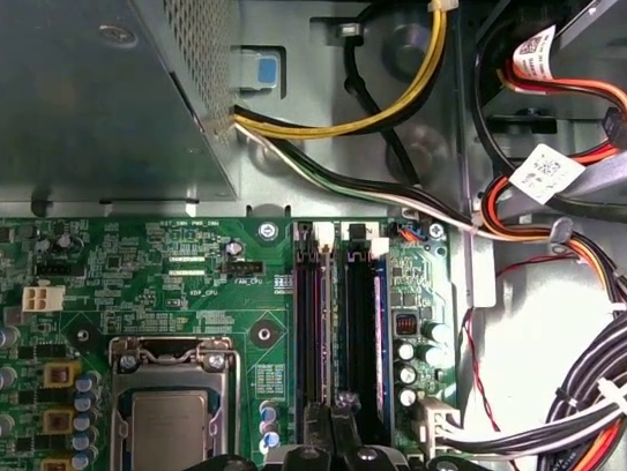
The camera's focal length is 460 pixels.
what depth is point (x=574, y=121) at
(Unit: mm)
217 millimetres
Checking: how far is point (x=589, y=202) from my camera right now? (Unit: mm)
138 millimetres
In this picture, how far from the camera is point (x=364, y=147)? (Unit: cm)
21.4 centimetres
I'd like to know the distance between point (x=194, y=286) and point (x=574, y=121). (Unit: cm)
19.0 centimetres
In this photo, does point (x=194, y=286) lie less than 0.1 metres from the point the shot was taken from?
No
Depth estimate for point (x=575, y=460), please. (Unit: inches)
5.7 inches
